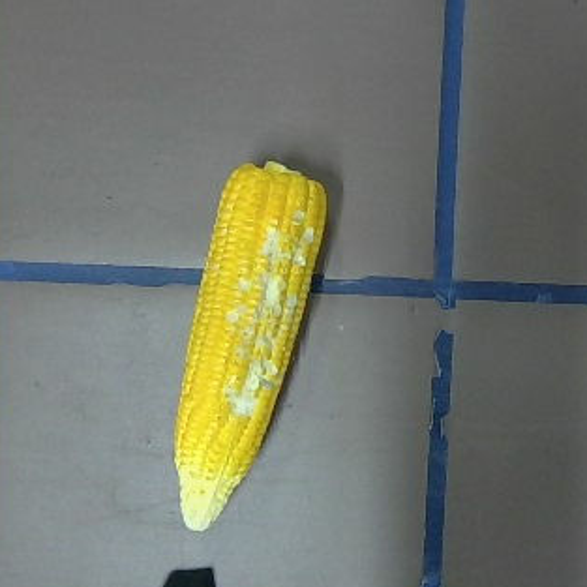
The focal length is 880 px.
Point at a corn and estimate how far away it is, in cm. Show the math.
Location: (267, 233)
Opposite edges: (196, 529), (283, 167)
Apparent size = √((283 - 196)² + (529 - 167)²) = 372 px
Real size ≈ 19.1 cm
Depth = focal length × real size / apparent size = 880 × 19.1 / 372 = 45.2 cm
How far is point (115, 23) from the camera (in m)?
0.44
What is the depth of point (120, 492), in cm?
46.4
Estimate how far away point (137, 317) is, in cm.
45.5
